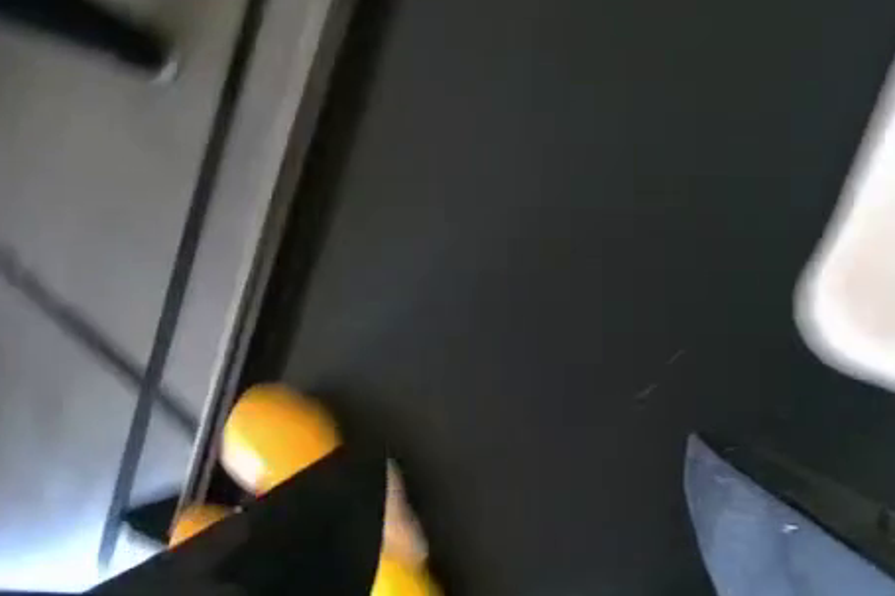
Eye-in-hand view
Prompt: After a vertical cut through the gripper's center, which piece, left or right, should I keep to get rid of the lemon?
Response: Right.

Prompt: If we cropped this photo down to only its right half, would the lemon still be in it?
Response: No.

